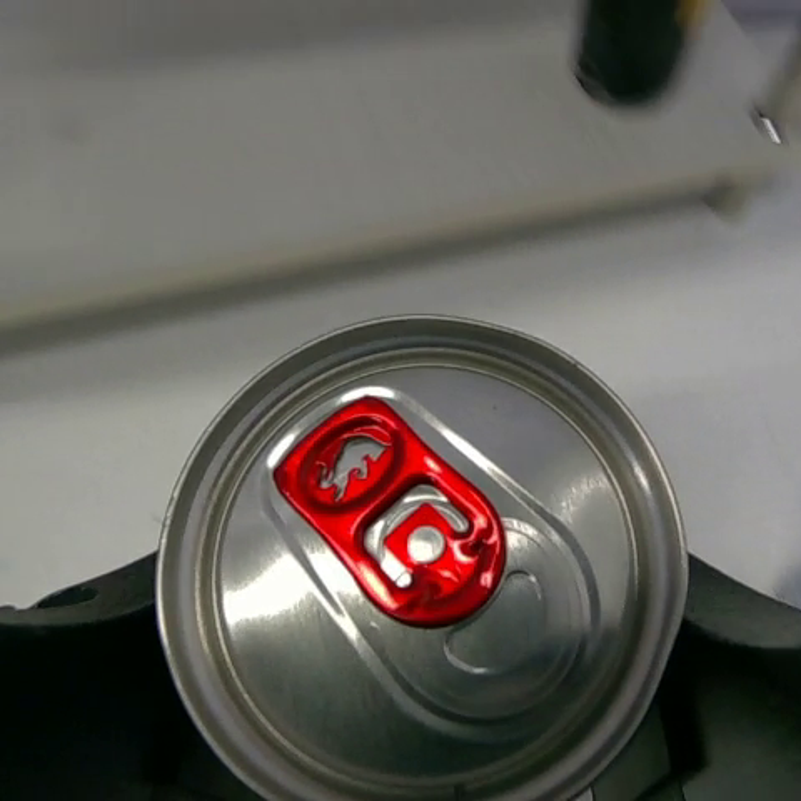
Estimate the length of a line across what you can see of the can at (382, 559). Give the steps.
Real span: about 6.2 cm
Edges: (159, 559), (685, 559)
Span in pixels = 685 - 159 = 526 px
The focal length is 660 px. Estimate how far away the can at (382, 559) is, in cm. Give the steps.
Distance from the camera = focal length * real span / span in pixels = 660 * 6.2 / 526 = 7.8 cm
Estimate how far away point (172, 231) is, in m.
0.280
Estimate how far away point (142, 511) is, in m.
0.289
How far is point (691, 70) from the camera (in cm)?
36.3
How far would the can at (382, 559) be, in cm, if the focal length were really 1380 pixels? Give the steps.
Distance from the camera = focal length * real span / span in pixels = 1380 * 6.2 / 526 = 16.3 cm
